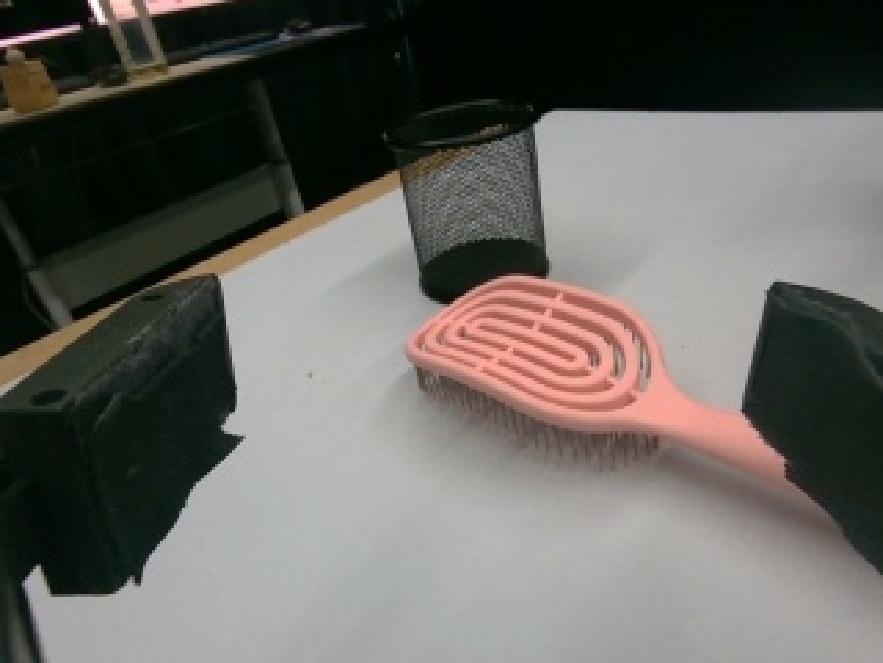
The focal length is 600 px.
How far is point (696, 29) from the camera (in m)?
0.805
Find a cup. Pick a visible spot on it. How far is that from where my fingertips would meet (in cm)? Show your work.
Where the fingertips would meet: at (500, 342), depth: about 11.2 cm
Cup: at (473, 200), depth: about 32.9 cm
Ahead = object depth - fingertip depth = 32.9 - 11.2 = 21.7 cm
Right of the fingertips: about 0.4 cm
Down from the fingertips: about -7.4 cm
Total distance = sqrt(ahead^2 + right^2 + down^2) = sqrt(21.7^2 + 0.4^2 + (-7.4)^2) = 22.9 cm
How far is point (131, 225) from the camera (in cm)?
162.7
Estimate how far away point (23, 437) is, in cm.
6.4
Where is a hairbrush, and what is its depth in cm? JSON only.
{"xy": [553, 357], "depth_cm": 24.3}
